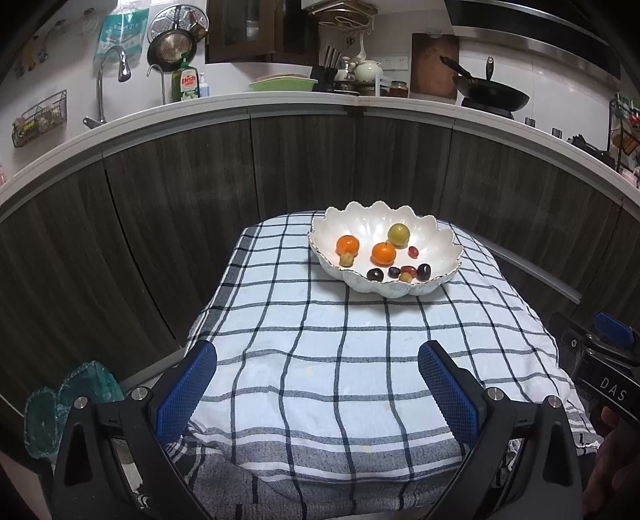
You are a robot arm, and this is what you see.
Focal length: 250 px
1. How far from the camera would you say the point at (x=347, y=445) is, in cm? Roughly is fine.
Looks like 20 centimetres.
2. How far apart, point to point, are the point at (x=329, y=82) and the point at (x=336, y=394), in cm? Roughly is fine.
Roughly 139 centimetres.
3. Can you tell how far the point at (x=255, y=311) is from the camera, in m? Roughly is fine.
Its depth is about 0.36 metres.
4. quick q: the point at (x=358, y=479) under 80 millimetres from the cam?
No.
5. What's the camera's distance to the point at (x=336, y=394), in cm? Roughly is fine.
Roughly 25 centimetres.
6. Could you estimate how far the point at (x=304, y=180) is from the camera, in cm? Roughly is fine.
79 centimetres.
